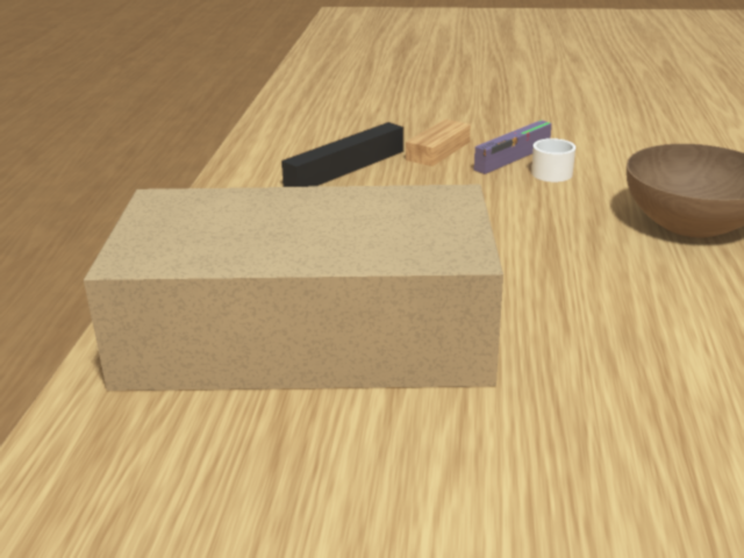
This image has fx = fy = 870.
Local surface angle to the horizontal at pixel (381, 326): 90°
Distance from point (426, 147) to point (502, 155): 6 cm
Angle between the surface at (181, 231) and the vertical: 90°
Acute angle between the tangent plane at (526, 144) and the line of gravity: 0°
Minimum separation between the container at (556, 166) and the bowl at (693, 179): 6 cm
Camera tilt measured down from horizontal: 30°
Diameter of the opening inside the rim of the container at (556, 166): 3 cm
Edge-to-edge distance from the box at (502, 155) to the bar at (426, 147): 3 cm
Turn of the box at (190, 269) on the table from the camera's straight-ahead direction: 89°
